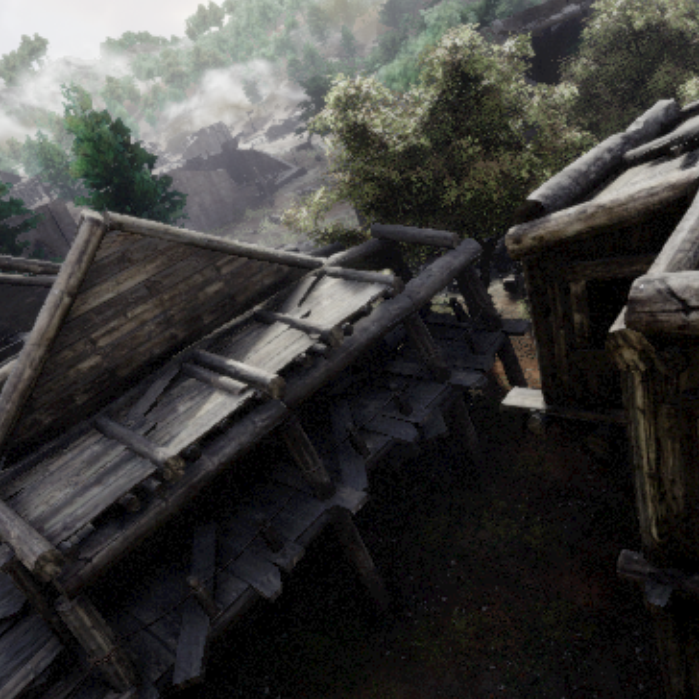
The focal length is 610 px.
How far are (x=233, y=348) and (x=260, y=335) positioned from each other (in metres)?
0.61

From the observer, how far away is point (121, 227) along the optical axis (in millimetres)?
11505

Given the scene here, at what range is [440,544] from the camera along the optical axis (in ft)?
45.2

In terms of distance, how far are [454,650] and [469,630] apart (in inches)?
19.2

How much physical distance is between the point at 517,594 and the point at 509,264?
631 inches

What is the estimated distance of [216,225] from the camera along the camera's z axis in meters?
56.3

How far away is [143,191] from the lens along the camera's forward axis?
91.9 ft

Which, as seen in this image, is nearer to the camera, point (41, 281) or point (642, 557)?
point (642, 557)

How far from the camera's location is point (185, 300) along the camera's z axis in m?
12.5

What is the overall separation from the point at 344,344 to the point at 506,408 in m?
3.90

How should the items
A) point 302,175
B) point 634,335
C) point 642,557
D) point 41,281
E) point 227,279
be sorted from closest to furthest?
1. point 634,335
2. point 642,557
3. point 227,279
4. point 41,281
5. point 302,175

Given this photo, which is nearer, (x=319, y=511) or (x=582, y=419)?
(x=582, y=419)

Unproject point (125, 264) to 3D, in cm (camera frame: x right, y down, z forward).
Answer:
(-425, -161, 1163)

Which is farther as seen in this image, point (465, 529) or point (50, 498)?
point (465, 529)

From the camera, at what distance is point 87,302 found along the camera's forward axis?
11.2 m

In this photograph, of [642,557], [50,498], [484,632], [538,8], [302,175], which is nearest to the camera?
[642,557]

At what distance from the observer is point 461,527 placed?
14.0 metres

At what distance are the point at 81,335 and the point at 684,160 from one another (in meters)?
9.88

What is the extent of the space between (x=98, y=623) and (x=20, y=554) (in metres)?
1.53

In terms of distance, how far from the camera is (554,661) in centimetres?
1120

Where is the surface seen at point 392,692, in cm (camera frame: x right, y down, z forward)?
(79, 634, 1118)

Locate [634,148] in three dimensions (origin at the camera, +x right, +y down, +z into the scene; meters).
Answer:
(4.20, -2.96, 9.23)

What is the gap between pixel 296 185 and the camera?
61.1 metres
